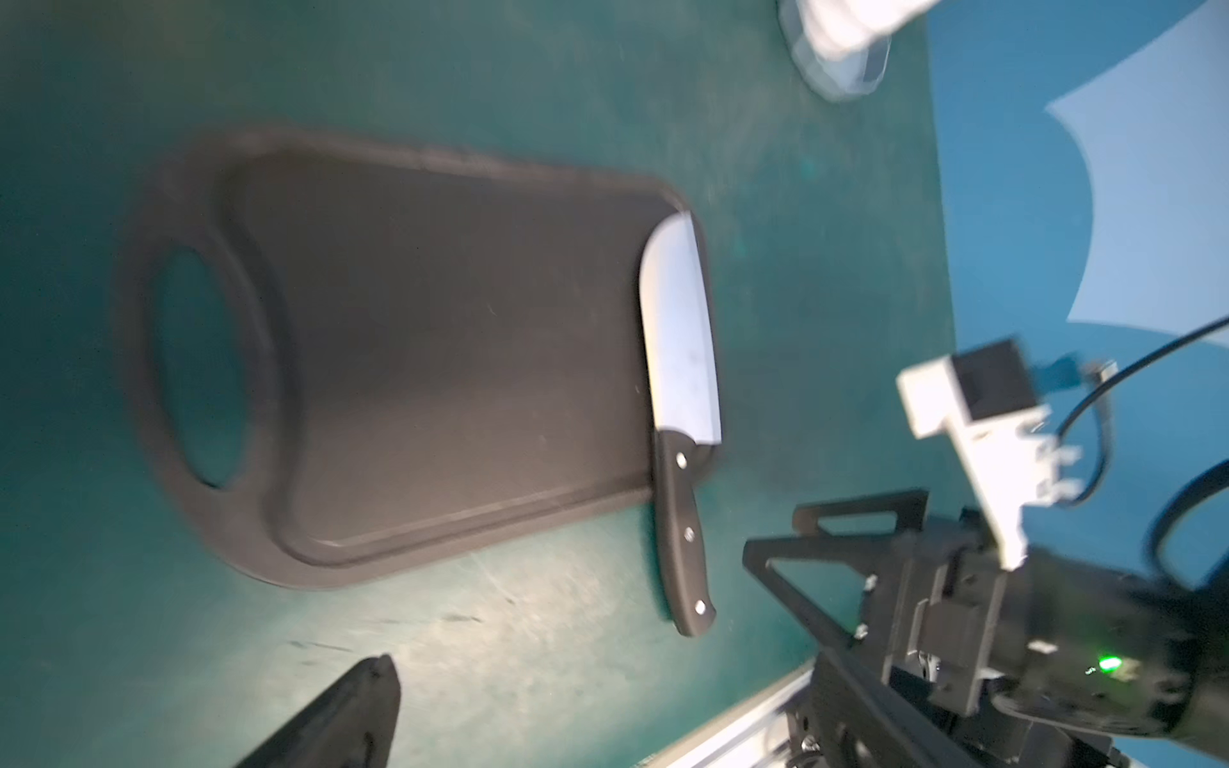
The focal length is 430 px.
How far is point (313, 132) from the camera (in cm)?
20.4
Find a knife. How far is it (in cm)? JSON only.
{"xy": [672, 294], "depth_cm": 29.5}
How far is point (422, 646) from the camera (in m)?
0.23
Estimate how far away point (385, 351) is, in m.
0.22
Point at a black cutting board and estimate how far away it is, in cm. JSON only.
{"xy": [429, 278], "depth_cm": 22.8}
